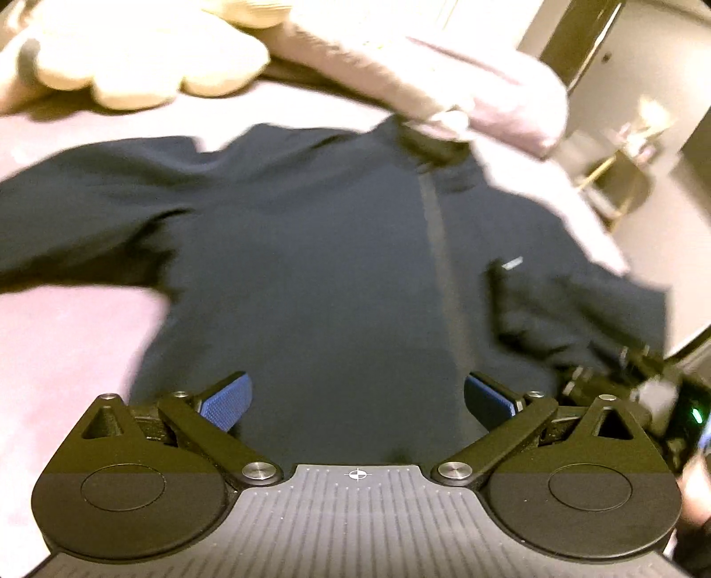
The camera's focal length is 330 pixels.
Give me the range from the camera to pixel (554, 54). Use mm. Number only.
2353
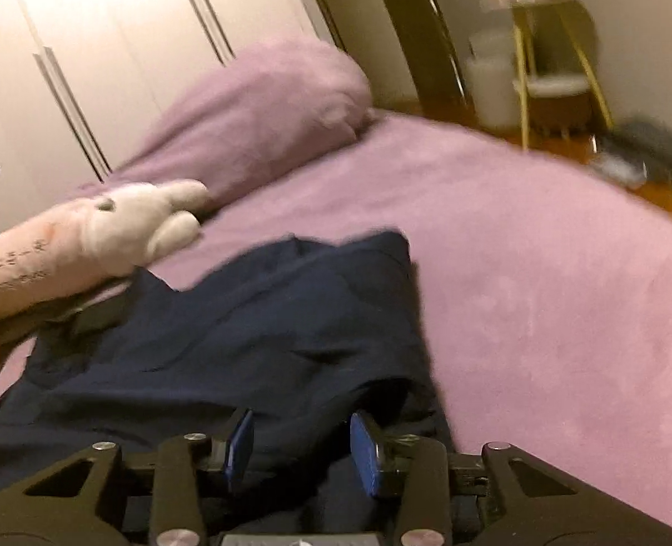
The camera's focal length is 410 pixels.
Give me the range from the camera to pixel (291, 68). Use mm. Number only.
688
